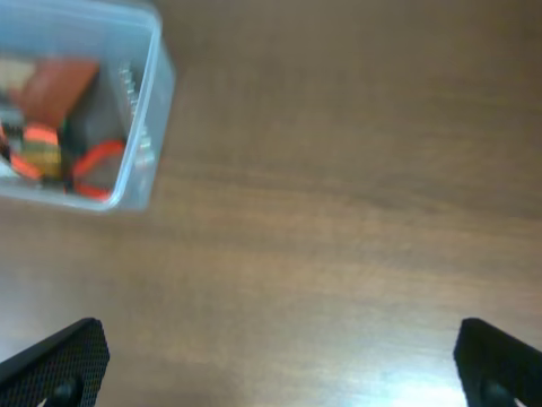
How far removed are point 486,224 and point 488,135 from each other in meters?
0.10

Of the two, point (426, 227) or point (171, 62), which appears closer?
point (426, 227)

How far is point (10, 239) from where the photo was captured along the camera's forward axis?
40.3cm

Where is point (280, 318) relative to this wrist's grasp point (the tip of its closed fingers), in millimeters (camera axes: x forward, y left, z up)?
(291, -9, -86)

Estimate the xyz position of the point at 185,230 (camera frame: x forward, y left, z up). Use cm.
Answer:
(40.2, 9.3, -2.9)

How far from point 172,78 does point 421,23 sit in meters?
0.30

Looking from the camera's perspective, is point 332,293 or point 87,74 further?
point 87,74

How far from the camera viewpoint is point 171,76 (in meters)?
0.41

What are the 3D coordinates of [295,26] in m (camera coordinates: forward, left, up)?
(0.438, -0.029, 0.212)

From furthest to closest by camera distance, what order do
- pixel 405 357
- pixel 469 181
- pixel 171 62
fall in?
1. pixel 171 62
2. pixel 469 181
3. pixel 405 357

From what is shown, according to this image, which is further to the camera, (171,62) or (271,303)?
(171,62)

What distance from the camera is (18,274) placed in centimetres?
39.7

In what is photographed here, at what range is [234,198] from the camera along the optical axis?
1.332ft

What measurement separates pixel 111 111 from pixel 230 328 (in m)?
0.28

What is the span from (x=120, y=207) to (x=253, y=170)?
0.500ft

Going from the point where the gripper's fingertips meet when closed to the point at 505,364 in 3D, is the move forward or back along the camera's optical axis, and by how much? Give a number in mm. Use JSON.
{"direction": "back", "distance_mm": 21}

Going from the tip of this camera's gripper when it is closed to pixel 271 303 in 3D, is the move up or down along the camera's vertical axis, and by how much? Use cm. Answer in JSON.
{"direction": "down", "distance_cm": 7.1}

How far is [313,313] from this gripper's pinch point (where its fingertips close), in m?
0.31

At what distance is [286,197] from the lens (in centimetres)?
40.6

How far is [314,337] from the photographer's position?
1.257 ft

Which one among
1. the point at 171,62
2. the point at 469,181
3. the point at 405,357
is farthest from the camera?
the point at 171,62

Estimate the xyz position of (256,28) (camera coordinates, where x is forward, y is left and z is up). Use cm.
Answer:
(43.8, 1.7, 20.9)

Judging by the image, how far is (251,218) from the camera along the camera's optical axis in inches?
15.84

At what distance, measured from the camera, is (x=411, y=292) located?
1.274ft

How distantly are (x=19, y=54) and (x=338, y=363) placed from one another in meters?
0.50

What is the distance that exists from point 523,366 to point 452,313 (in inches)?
14.07

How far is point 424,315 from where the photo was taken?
0.39 meters
